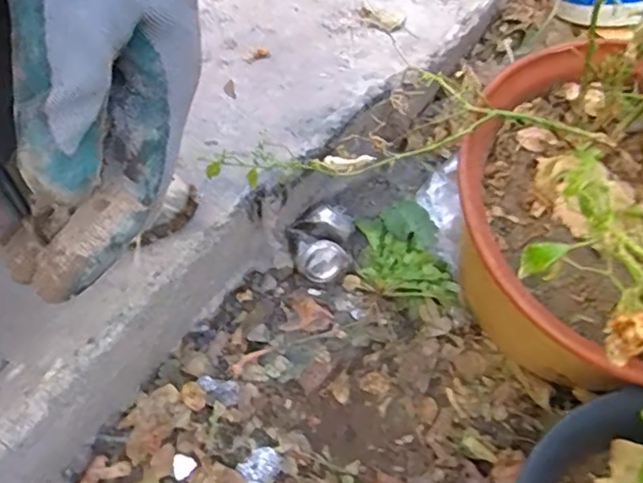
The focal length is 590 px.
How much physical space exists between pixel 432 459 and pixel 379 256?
0.254m

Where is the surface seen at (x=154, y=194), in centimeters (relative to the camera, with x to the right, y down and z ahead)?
(-5.8, -1.6, 20.6)

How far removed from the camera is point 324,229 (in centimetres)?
74.5

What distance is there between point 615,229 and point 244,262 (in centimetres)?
42.6

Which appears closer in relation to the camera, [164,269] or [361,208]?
[164,269]

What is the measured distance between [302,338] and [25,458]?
1.065 ft

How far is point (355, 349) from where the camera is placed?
28.25 inches

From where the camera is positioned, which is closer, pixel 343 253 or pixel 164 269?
pixel 164 269

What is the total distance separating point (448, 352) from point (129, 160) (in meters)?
0.636

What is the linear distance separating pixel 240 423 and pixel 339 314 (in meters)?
0.180

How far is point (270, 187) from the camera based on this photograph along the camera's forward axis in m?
0.665

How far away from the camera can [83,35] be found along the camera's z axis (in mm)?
168

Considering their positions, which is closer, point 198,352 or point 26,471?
point 26,471

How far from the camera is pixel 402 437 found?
0.710m

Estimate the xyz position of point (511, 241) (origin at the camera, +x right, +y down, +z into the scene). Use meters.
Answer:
(0.202, 0.000, 0.625)

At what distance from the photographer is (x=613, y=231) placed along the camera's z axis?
0.626 m

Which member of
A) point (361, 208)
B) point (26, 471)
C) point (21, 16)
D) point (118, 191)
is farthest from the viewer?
point (361, 208)

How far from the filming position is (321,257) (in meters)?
0.736

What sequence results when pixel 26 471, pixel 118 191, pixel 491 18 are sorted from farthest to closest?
pixel 491 18 → pixel 26 471 → pixel 118 191

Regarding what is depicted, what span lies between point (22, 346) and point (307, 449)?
0.320 m

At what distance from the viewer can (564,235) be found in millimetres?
634

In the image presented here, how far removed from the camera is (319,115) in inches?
29.23

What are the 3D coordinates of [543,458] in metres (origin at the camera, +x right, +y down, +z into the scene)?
(0.178, 0.174, 0.471)
